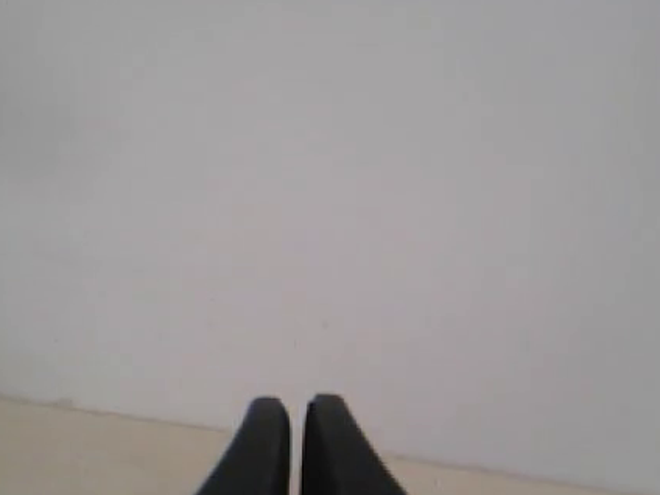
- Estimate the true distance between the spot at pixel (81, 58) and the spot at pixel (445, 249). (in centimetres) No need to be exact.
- About 33cm
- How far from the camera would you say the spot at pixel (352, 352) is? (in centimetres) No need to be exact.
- About 69cm
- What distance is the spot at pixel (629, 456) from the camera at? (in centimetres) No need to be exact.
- About 72cm
